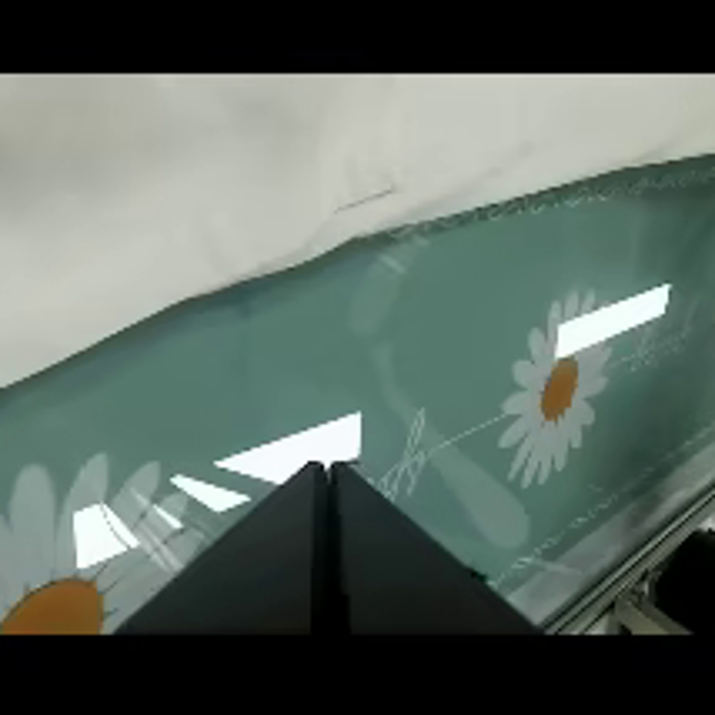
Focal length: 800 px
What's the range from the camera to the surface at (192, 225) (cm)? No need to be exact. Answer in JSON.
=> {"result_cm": 26}
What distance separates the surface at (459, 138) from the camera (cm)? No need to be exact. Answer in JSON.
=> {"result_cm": 35}
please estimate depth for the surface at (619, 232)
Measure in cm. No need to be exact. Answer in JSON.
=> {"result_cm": 48}
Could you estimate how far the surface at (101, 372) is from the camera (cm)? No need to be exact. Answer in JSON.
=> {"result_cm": 25}
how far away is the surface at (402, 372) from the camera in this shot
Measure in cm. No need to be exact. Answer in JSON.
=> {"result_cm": 36}
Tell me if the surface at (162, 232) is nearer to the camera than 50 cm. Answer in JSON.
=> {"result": true}
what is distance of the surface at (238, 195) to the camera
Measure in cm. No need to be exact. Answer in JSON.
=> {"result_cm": 27}
